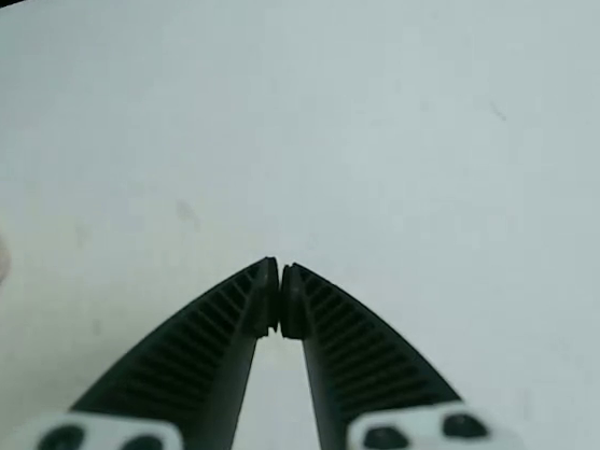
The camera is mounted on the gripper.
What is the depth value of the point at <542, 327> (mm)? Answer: The depth is 253 millimetres.
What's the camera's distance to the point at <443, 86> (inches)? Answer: Somewhere near 13 inches.
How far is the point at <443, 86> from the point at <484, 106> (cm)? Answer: They're about 3 centimetres apart.
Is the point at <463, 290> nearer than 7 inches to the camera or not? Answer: No
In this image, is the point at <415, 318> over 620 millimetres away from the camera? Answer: No
